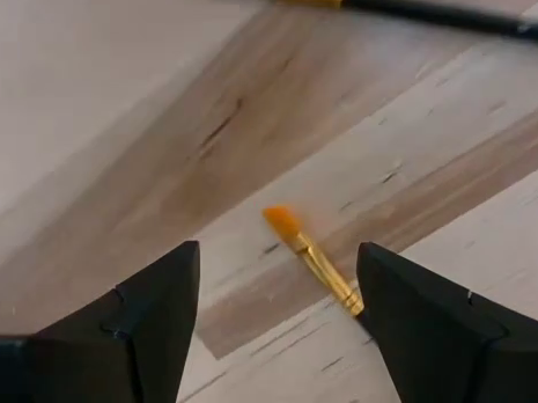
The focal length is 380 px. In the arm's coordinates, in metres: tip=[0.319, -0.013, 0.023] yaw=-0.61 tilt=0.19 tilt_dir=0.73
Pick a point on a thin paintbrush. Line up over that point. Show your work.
Thin paintbrush: pixel (466, 19)
Where the gripper would land: (268, 242)
Error right in the picture ≈ 0.059 m
Error up in the picture ≈ 0.072 m
Picture right, in the arm's axes = (cos(yaw), sin(yaw)) = (cos(-0.61), sin(-0.61)) = (0.820, -0.573)
Picture up, in the arm's axes = (-sin(yaw), cos(yaw)) = (0.573, 0.820)
Move = error right × picture right + error up × picture up = 0.059 × (0.820, -0.573) + 0.072 × (0.573, 0.820) = (0.090, 0.025) m
Goal = tip + move = (0.319, -0.013) + (0.090, 0.025) = (0.409, 0.012) m
Length of the move = √(0.090² + 0.025²) = 0.093 m
Lined up to begin with (within 0.02 m)? 0.093 ≥ 0.02, so no
